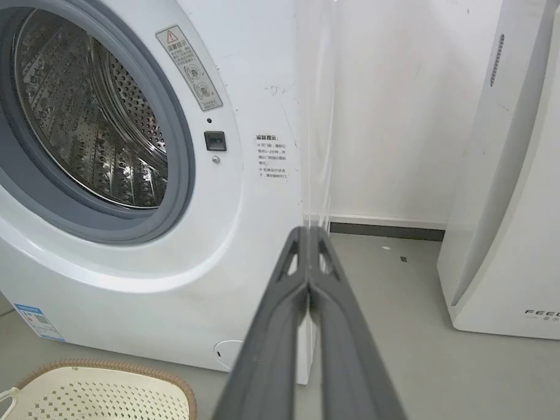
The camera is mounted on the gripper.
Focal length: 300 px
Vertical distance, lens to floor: 599 millimetres.
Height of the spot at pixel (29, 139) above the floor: 455 millimetres.
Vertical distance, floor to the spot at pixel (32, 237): 314 millimetres.
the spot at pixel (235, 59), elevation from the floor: 568 millimetres.
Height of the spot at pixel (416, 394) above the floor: 0 millimetres.
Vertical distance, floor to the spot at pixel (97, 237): 329 millimetres.
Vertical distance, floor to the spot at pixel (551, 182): 389 millimetres.
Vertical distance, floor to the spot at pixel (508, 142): 429 millimetres.
